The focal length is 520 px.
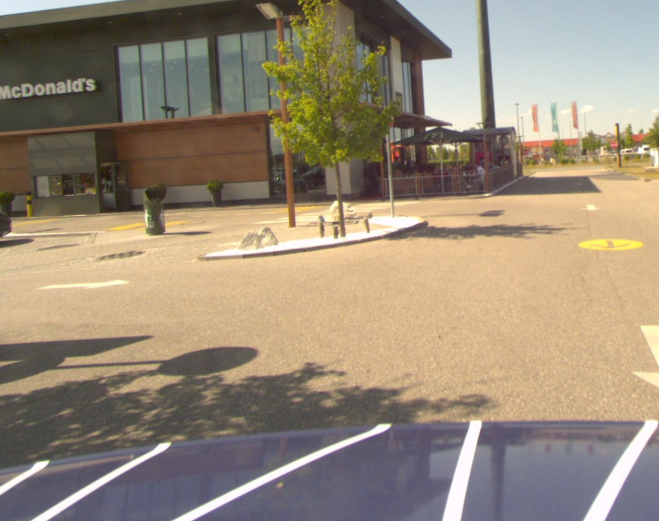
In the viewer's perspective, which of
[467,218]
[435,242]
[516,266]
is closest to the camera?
[516,266]

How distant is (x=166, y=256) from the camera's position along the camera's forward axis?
43.8 ft

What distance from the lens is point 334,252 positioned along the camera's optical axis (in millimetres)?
10112

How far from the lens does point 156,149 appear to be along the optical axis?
27.0 m

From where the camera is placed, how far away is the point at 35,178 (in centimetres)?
2861

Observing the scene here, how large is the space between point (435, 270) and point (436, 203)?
1246 centimetres

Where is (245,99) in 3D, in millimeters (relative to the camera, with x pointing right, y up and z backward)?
(-3584, 7325, -24689)

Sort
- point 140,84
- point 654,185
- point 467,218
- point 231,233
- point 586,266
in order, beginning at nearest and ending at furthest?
point 586,266 → point 467,218 → point 231,233 → point 654,185 → point 140,84

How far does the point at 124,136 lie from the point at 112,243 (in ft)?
42.6

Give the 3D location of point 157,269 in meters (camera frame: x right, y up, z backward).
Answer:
(-3.00, -0.08, -11.26)

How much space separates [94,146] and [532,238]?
22.8 metres

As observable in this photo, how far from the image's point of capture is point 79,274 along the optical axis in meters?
12.1

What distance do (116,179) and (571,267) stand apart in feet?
81.6

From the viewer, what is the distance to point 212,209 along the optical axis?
84.1ft

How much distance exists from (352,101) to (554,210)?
7304 mm

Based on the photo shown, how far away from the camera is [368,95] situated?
1039cm

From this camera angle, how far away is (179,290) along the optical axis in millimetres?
8605

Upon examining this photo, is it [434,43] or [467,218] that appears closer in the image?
[467,218]

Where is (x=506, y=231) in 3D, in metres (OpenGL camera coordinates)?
(3.84, 0.53, -10.82)

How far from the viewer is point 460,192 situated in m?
22.0

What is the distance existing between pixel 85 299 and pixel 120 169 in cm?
2069

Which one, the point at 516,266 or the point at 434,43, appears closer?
the point at 516,266

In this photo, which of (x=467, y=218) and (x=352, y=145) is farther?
(x=467, y=218)
